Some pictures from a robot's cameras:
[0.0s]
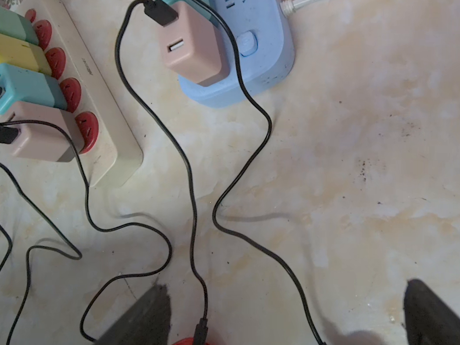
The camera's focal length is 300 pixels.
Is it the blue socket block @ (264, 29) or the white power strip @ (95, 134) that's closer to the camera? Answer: The blue socket block.
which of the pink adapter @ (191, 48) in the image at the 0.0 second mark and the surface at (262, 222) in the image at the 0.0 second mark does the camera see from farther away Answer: The surface at (262, 222) in the image at the 0.0 second mark.
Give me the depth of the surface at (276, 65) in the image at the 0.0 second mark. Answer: 21.1cm.
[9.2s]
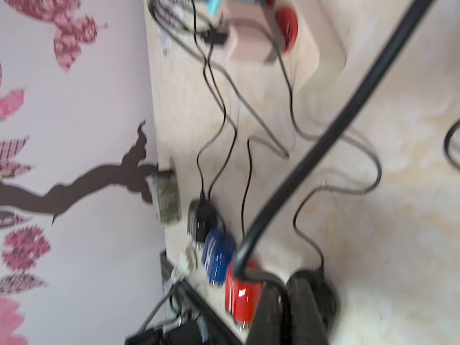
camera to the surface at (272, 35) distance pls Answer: 21.6cm.
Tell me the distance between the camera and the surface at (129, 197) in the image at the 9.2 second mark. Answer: 82.5cm.
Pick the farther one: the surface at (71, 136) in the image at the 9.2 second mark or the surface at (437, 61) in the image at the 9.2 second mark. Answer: The surface at (71, 136) in the image at the 9.2 second mark.
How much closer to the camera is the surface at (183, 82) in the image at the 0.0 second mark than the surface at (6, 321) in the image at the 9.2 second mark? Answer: 49.7cm.
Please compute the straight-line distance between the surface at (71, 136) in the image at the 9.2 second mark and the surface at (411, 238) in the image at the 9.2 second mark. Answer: 75.4cm.
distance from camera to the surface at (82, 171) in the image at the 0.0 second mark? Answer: 29.3cm.
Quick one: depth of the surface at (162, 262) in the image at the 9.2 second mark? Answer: 85.3cm.
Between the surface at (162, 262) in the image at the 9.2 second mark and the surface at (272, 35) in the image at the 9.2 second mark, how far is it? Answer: 73.6cm.
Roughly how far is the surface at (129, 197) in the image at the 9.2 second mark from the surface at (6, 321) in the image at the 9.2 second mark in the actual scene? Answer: 31.1cm.
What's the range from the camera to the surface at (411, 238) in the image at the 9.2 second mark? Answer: 18.9cm.
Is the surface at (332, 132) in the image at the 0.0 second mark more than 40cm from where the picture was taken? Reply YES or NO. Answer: NO.
